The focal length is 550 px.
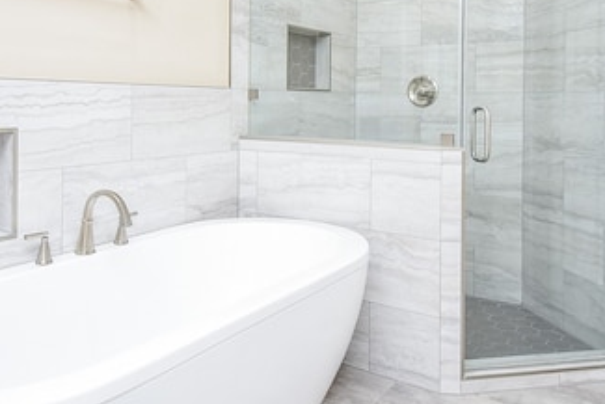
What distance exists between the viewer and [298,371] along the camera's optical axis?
5.45 feet

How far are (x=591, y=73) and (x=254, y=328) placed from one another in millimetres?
1936

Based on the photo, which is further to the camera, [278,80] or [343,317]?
[278,80]

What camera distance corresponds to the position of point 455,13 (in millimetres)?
2346

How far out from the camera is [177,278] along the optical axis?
2.14 m

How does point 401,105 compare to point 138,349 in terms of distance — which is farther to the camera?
point 401,105

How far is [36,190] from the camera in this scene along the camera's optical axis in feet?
6.02

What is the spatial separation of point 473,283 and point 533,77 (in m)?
1.00

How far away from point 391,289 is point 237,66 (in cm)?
124

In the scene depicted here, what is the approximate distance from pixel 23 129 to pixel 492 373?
6.37 feet

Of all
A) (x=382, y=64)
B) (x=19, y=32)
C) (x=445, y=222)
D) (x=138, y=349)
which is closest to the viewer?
(x=138, y=349)

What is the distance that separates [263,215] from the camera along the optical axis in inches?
102

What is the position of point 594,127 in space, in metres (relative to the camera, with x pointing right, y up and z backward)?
(1.29, 0.34, -2.42)

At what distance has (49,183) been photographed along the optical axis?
186 cm

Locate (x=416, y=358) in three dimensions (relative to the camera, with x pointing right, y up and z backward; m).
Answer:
(0.45, -0.60, -2.27)

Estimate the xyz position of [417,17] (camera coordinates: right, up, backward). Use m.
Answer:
(0.53, 0.86, -2.46)

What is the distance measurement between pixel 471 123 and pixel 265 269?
1.06 meters

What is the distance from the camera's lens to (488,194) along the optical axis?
2569 mm

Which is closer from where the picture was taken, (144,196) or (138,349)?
(138,349)

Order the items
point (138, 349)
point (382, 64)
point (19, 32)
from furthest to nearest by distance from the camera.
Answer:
point (382, 64) > point (19, 32) > point (138, 349)

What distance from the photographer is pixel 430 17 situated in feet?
7.91

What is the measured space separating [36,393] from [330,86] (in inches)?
80.8

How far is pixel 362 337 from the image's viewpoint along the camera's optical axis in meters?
2.39
